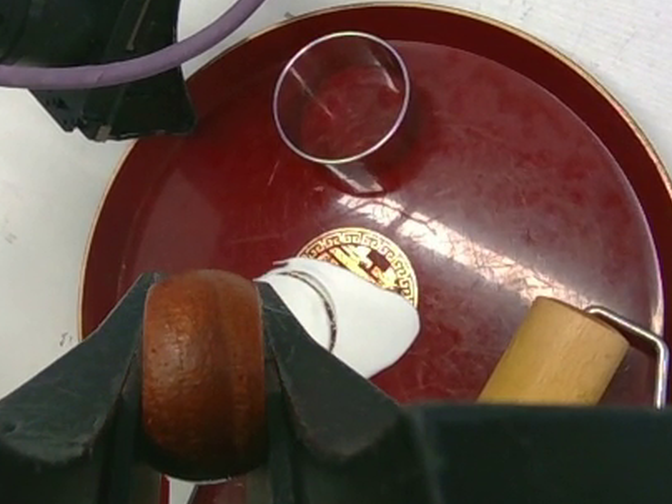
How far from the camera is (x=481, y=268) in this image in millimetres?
363

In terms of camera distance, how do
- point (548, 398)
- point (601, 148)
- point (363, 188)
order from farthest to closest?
point (363, 188) → point (601, 148) → point (548, 398)

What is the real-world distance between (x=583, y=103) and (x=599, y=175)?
0.114ft

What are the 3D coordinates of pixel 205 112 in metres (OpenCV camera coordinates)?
(-0.079, -0.084, 0.423)

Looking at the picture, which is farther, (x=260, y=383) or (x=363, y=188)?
(x=363, y=188)

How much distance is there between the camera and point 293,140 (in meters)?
0.397

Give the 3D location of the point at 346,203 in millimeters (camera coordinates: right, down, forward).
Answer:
(4, -26, 389)

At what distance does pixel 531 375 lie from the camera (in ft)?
1.042

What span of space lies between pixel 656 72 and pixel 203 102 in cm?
23.5

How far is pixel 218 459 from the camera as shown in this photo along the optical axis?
0.094 m

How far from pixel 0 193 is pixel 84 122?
0.570 feet

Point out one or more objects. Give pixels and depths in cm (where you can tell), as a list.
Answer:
- wooden roller [554,353]: 31.4 cm
- metal ring cutter [341,157]
- brown wooden handle [202,375]: 9.2 cm

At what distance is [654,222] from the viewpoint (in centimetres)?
34.3

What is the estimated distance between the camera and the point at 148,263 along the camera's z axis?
1.372 ft

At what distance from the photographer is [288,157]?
40.4 cm

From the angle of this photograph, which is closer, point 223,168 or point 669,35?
point 669,35

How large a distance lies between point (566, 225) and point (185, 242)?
0.661 feet

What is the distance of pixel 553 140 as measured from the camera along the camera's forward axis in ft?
1.194
